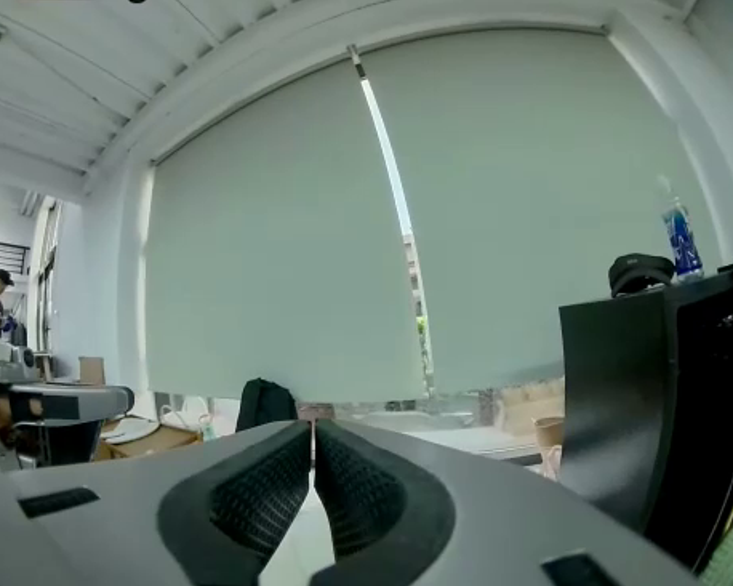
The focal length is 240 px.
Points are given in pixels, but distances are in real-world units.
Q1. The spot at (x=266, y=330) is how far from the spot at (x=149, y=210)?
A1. Just about 144.9 centimetres.

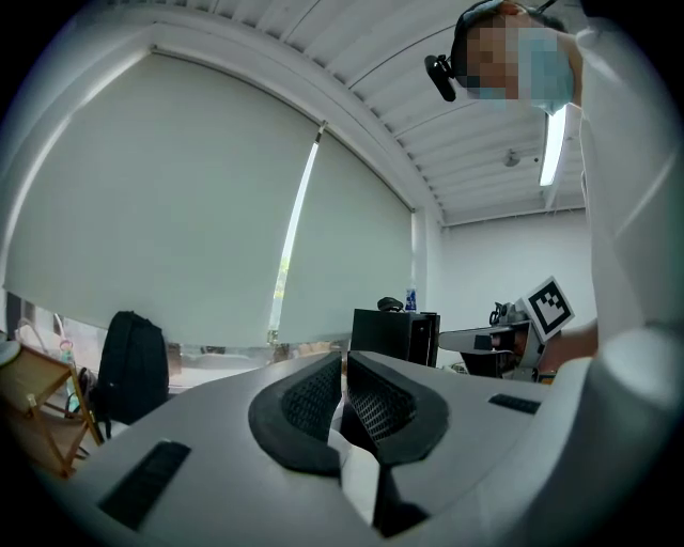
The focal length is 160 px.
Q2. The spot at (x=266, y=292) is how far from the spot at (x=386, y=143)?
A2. Just about 185.3 centimetres.

